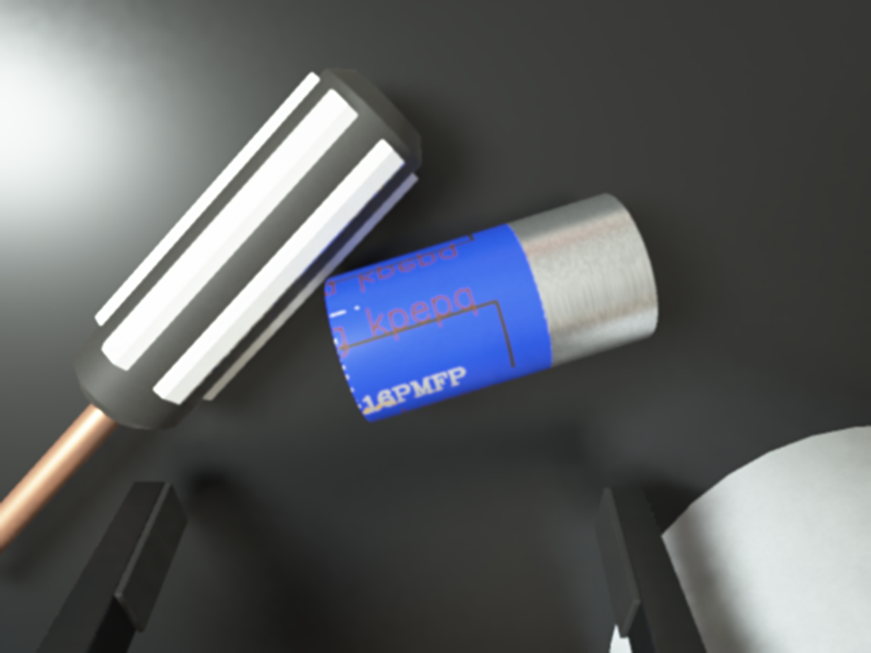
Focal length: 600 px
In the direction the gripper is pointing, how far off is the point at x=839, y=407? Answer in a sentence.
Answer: The remaining forward travel before the fingers are even with the point at x=839, y=407 is 2.3 cm.
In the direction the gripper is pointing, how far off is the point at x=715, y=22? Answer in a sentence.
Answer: The remaining forward travel before the fingers are even with the point at x=715, y=22 is 5.1 cm.
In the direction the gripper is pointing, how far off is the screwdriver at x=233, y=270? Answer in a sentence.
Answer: The remaining forward travel before the fingers are even with the screwdriver at x=233, y=270 is 0.8 cm.
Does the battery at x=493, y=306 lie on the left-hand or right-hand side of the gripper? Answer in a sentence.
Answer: In the photo, the battery at x=493, y=306 is found to the right of the gripper.
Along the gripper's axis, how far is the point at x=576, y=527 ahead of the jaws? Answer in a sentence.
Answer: To be level with the point at x=576, y=527, the gripper must still advance 0.8 cm.
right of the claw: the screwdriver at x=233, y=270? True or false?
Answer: false
